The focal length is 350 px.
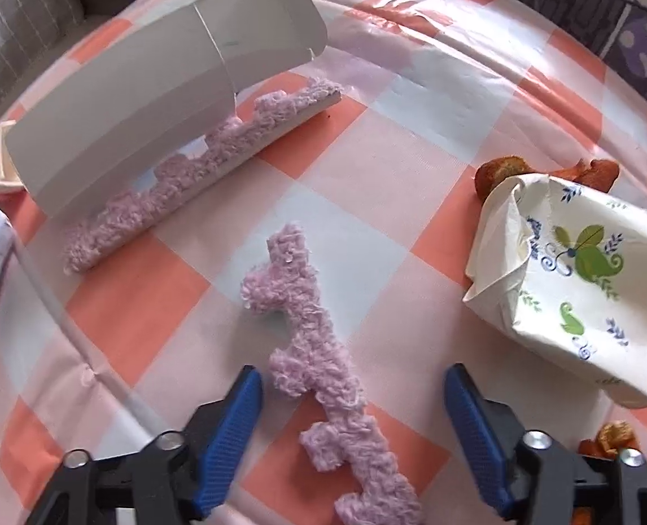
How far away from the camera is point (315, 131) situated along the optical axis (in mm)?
155

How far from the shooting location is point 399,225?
137 mm

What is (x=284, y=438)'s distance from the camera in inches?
4.38

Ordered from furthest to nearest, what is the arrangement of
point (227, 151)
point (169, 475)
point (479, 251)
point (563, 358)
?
point (227, 151), point (479, 251), point (563, 358), point (169, 475)

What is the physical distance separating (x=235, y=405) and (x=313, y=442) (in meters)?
0.030

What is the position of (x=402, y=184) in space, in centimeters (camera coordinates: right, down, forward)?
(3.3, -3.4, 14.4)

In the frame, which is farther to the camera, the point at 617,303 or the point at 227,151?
the point at 227,151

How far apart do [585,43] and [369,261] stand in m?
0.325

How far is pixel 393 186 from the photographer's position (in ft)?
0.471

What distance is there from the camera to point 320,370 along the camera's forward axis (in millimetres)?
111

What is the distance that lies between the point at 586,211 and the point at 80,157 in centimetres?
20.7

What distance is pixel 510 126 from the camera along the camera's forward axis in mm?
148

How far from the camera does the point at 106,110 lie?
11.8 centimetres

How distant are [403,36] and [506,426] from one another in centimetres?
19.8

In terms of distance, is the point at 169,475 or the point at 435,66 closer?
the point at 169,475

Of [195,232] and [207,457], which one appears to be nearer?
[207,457]

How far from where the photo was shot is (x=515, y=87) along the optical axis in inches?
6.08

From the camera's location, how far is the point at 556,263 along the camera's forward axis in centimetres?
10.5

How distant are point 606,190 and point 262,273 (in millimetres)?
158

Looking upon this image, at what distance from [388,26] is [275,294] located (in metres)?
0.170

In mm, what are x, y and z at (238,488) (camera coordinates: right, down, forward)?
(-33, 81, 105)

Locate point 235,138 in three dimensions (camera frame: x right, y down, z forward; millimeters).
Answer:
(-39, -54, 141)

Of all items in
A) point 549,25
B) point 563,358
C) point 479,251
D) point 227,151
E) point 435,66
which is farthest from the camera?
point 549,25
